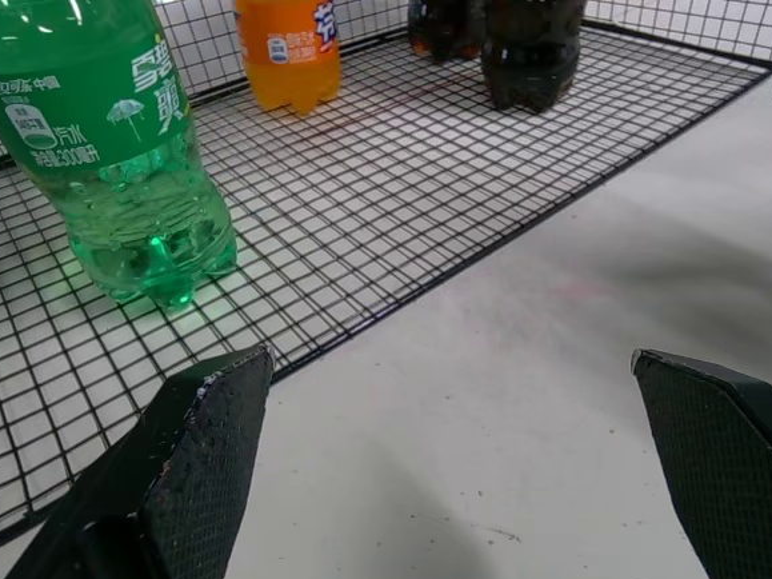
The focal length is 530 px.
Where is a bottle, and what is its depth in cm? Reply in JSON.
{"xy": [84, 100], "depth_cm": 16.0}
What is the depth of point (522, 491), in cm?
15.2
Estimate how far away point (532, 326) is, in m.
0.200
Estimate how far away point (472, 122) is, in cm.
33.2
